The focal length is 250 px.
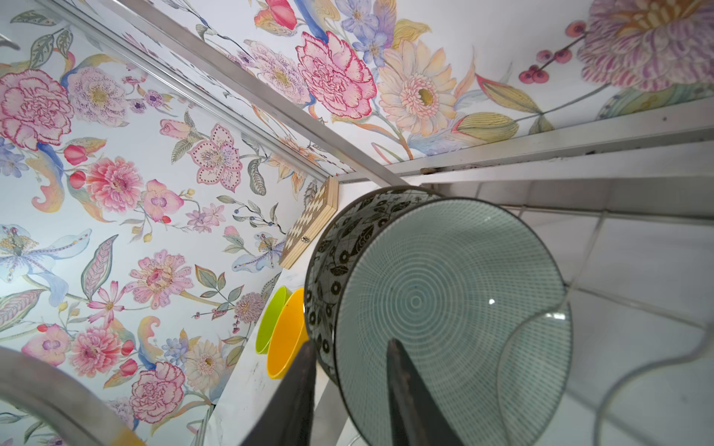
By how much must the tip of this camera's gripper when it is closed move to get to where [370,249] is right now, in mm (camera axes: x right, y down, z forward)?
(11, -35, 13)

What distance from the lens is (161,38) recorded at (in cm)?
15.1

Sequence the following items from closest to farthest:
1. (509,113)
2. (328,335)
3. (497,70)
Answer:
(328,335) → (497,70) → (509,113)

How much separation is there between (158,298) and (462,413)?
0.824 metres

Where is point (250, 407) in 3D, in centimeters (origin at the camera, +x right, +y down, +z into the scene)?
(-18.8, 35.4, 48.3)

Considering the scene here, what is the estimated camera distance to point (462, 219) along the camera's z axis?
119 millimetres

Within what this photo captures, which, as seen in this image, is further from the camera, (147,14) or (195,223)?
(195,223)

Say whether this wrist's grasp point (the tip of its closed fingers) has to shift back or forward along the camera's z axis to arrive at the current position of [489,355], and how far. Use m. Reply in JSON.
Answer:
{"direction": "forward", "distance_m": 0.036}

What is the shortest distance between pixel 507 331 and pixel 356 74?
0.304 meters

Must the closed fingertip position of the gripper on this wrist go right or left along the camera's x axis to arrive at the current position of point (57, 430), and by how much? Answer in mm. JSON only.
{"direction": "left", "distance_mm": 159}

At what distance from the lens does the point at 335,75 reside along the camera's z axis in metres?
0.346

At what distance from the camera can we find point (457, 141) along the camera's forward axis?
0.325m

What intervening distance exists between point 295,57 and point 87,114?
62.1cm

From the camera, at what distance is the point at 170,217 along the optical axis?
0.691m

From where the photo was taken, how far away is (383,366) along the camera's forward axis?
0.379ft

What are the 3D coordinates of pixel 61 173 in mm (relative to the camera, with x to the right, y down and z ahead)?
(-693, -86, 602)

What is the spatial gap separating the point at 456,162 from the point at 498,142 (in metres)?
0.051

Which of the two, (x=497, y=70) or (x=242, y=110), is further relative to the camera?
(x=242, y=110)

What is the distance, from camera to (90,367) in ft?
2.125

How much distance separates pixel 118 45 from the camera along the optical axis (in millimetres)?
612

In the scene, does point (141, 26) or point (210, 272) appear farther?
point (210, 272)

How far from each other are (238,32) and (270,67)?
0.061m

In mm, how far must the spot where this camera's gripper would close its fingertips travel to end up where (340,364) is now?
10

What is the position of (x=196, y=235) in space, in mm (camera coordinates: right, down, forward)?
(-434, 65, 717)

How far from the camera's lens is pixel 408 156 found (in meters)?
0.435

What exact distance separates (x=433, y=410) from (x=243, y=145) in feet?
2.609

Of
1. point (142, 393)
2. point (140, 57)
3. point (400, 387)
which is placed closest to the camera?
point (400, 387)
